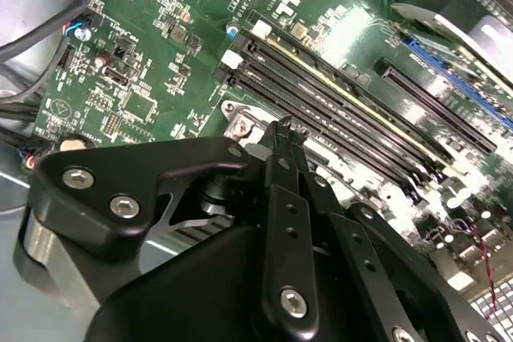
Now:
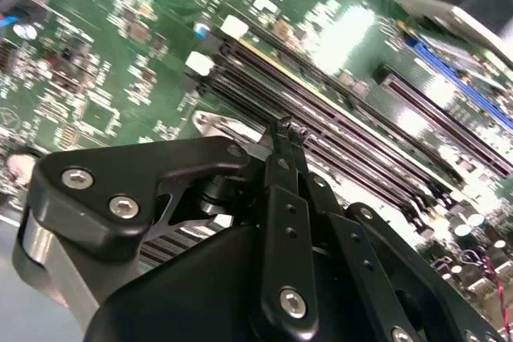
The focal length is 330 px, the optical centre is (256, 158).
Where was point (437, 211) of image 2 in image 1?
[430, 185]
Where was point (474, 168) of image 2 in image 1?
[462, 148]
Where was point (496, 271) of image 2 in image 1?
[483, 239]
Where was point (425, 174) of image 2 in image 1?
[420, 153]
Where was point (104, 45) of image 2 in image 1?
[147, 44]
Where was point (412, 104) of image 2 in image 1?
[408, 92]
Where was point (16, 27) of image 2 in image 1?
[76, 31]
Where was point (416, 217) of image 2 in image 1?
[412, 190]
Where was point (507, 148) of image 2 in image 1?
[490, 130]
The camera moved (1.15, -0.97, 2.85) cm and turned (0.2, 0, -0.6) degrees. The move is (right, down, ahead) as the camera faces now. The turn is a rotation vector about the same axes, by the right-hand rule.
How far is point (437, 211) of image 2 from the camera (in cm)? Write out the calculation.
Match in image 1: (430, 185)
Lens distortion: small
Corrected for the turn = (430, 185) rotated by (-0.2, 0, 0.6) degrees = (430, 188)
Shift in y = 188 − 211 = -23 px
Pixels from centre = 188 − 158 = 30 px
Depth = (focal length × move down − pixels from centre × move ahead) / shift = (330 × (-0.97) − 30 × 2.85) / (-23) = (-320.1 − 85.5) / (-23) = -405.6 / (-23) = 17.6 cm
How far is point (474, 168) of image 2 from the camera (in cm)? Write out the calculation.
Match in image 1: (462, 148)
Lens distortion: small
Corrected for the turn = (462, 148) rotated by (-0.2, 0, 0.6) degrees = (462, 151)
Shift in y = 151 − 168 = -17 px
Pixels from centre = 151 − 158 = -7 px
Depth = (focal length × move down − pixels from centre × move ahead) / shift = (330 × (-0.97) − (-7) × 2.85) / (-17) = (-320.1 − (-19.95)) / (-17) = -300.15 / (-17) = 17.7 cm
